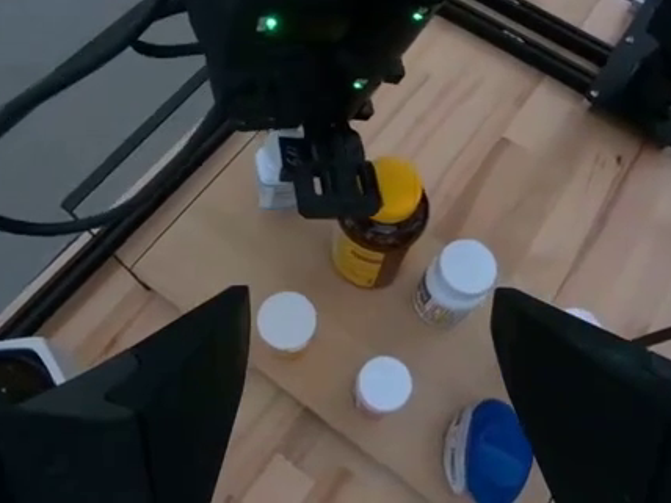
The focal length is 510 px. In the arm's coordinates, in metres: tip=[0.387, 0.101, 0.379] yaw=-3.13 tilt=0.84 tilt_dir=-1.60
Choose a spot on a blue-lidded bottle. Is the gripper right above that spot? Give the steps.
Blue-lidded bottle: at (488, 450)
Where the gripper would land: (327, 451)
Gap right in the image ≈ 0.101 m
Gap up in the image ≈ -0.008 m
Image right, in the arm's axes = (cos(yaw), sin(yaw)) = (cos(-3.13), sin(-3.13)) = (-1.000, -0.012)
Image up, in the arm's axes = (-sin(yaw), cos(yaw)) = (0.012, -1.000)
Move = gap right × image right + gap up × image up = 0.101 × (-1.000, -0.012) + (-0.008) × (0.012, -1.000) = (-0.101, 0.007) m
New position = tip + move = (0.387, 0.101) + (-0.101, 0.007) = (0.286, 0.108) m
Length of the move = √((-0.101)² + 0.007²) = 0.101 m
Lined up (within 0.02 m)? 0.101 ≥ 0.02, so no
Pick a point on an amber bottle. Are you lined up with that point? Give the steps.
Amber bottle: at (377, 231)
Where the gripper would land: (327, 451)
Gap right in the image ≈ 0.029 m
Gap up in the image ≈ 0.131 m
Image right, in the arm's axes = (cos(yaw), sin(yaw)) = (cos(-3.13), sin(-3.13)) = (-1.000, -0.012)
Image up, in the arm's axes = (-sin(yaw), cos(yaw)) = (0.012, -1.000)
Move = gap right × image right + gap up × image up = 0.029 × (-1.000, -0.012) + 0.131 × (0.012, -1.000) = (-0.027, -0.131) m
New position = tip + move = (0.387, 0.101) + (-0.027, -0.131) = (0.360, -0.030) m
Length of the move = √((-0.027)² + (-0.131)²) = 0.134 m
Lined up (within 0.02 m)? 0.134 ≥ 0.02, so no
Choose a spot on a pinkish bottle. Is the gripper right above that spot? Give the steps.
Pinkish bottle: at (381, 386)
Where the gripper would land: (327, 451)
Gap right in the image ≈ 0.034 m
Gap up in the image ≈ 0.034 m
Image right, in the arm's axes = (cos(yaw), sin(yaw)) = (cos(-3.13), sin(-3.13)) = (-1.000, -0.012)
Image up, in the arm's axes = (-sin(yaw), cos(yaw)) = (0.012, -1.000)
Move = gap right × image right + gap up × image up = 0.034 × (-1.000, -0.012) + 0.034 × (0.012, -1.000) = (-0.034, -0.034) m
New position = tip + move = (0.387, 0.101) + (-0.034, -0.034) = (0.353, 0.067) m
Length of the move = √((-0.034)² + (-0.034)²) = 0.048 m
Lined up (within 0.02 m)? 0.048 ≥ 0.02, so no
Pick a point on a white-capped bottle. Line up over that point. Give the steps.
White-capped bottle: at (287, 322)
Where the gripper would land: (327, 451)
Gap right in the image ≈ -0.034 m
Gap up in the image ≈ 0.082 m
Image right, in the arm's axes = (cos(yaw), sin(yaw)) = (cos(-3.13), sin(-3.13)) = (-1.000, -0.012)
Image up, in the arm's axes = (-sin(yaw), cos(yaw)) = (0.012, -1.000)
Move = gap right × image right + gap up × image up = -0.034 × (-1.000, -0.012) + 0.082 × (0.012, -1.000) = (0.035, -0.082) m
New position = tip + move = (0.387, 0.101) + (0.035, -0.082) = (0.422, 0.019) m
Length of the move = √(0.035² + (-0.082)²) = 0.089 m
Lined up before the move (within 0.02 m)? 0.089 ≥ 0.02, so no
